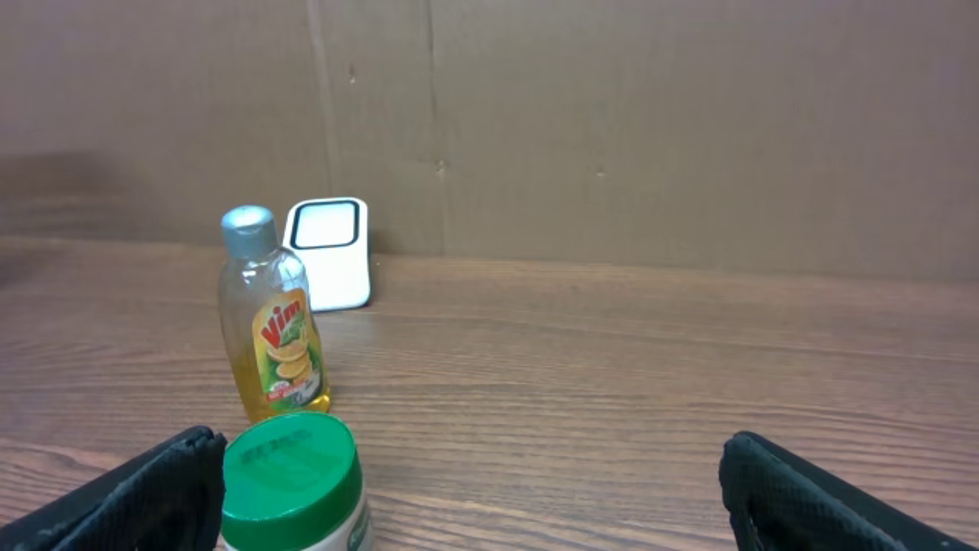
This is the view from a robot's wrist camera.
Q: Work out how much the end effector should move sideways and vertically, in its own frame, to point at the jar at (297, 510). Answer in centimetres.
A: 7.9 centimetres to the left, 10.6 centimetres down
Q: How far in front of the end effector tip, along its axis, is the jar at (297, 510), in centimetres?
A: Approximately 7.5 centimetres
